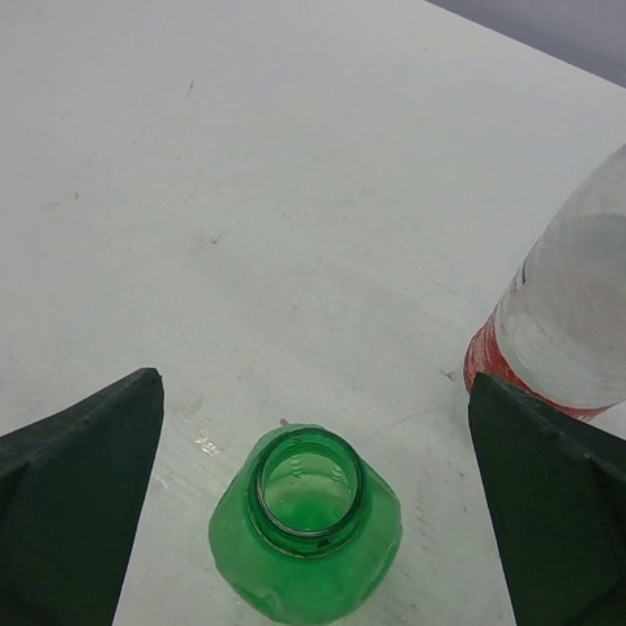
> To place a cup beside the upright red-labelled bottle seen at [613, 294] on the side away from the capless green bottle seen at [307, 528], should it go right or left of the upright red-labelled bottle seen at [613, 294] in the image?
right
> Which side of the capless green bottle seen at [307, 528], left or right from the camera's view, is farther from the upright red-labelled bottle seen at [613, 294] for a hand to reach in?
left
